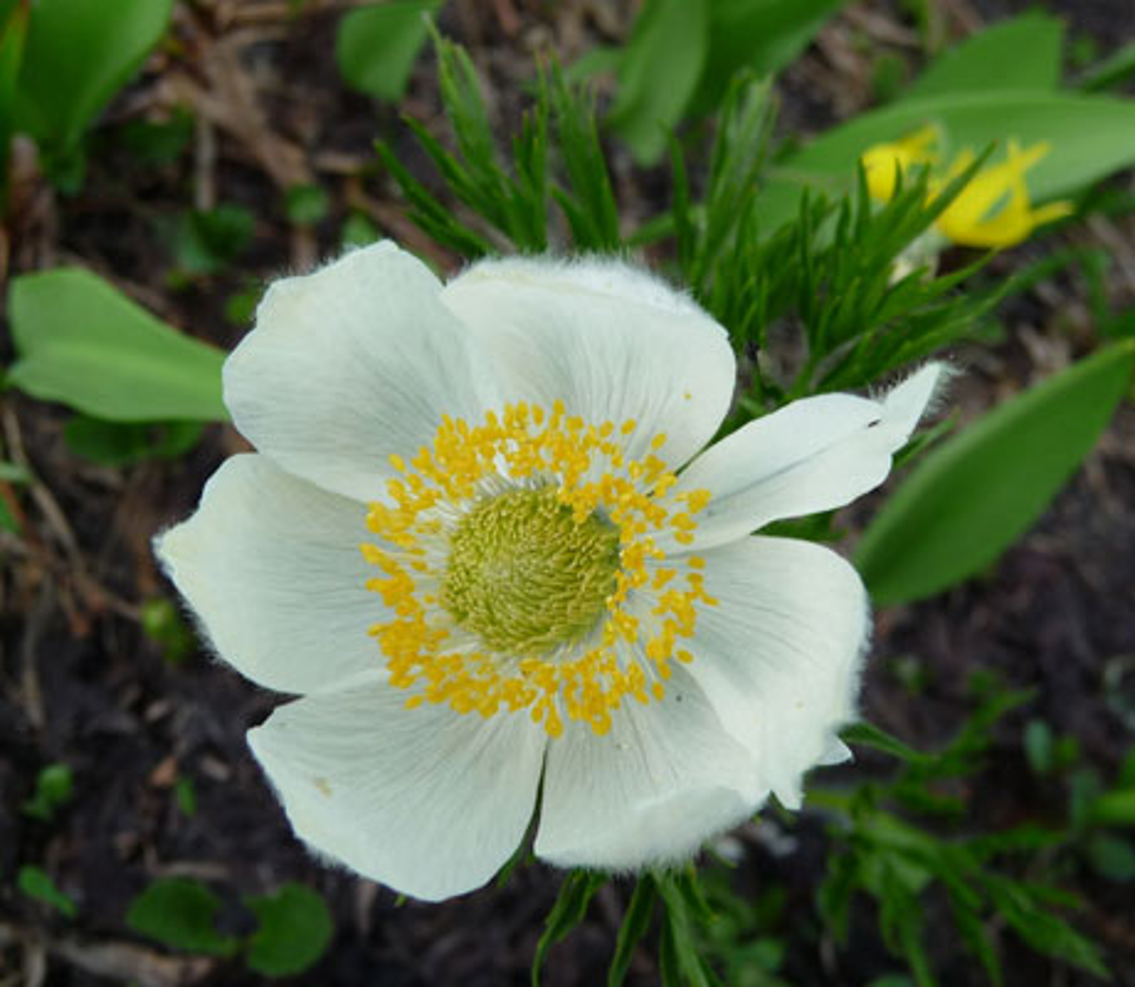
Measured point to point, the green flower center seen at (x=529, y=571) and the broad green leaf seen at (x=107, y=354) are 5.3 cm apart.
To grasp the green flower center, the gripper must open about 1.3 cm.
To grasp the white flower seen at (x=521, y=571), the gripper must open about 5.1 cm.
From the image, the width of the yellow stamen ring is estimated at 2.5 cm.
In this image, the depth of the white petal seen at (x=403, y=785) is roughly 13.3 cm.
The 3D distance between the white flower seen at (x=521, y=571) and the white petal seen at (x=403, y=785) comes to 1.9 cm.
